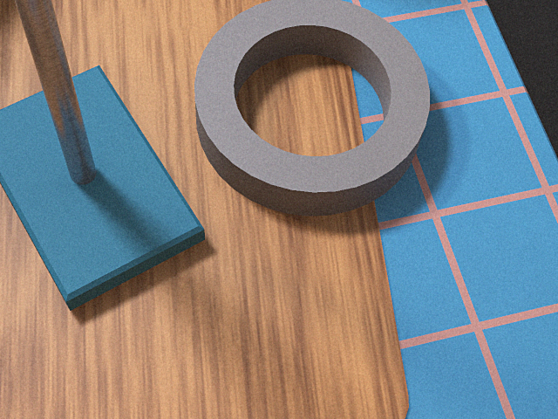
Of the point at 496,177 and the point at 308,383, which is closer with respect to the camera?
the point at 308,383

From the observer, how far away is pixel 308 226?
0.431 m

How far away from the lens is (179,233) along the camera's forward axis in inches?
16.13

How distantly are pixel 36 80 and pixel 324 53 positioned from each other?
14.8 cm

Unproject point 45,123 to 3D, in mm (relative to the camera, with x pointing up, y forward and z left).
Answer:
(41, 433, 111)

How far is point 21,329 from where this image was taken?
1.317ft

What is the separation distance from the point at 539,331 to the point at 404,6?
0.629 feet

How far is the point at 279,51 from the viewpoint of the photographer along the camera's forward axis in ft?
1.540

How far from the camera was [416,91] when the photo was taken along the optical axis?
44.1cm

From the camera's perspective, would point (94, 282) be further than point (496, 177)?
No

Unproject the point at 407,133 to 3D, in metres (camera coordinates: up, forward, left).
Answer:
(0.036, 0.429, -0.061)

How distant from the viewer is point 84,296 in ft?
1.312

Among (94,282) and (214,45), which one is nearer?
(94,282)

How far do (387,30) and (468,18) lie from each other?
0.063 metres

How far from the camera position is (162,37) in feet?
1.566

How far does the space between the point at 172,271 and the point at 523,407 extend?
0.167 meters

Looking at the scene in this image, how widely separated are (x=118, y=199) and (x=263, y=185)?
67mm

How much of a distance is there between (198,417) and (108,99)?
0.520 feet

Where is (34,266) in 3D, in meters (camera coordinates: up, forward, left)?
(-0.026, 0.415, 0.111)

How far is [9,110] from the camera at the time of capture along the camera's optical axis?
1.427ft

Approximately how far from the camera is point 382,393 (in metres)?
0.396
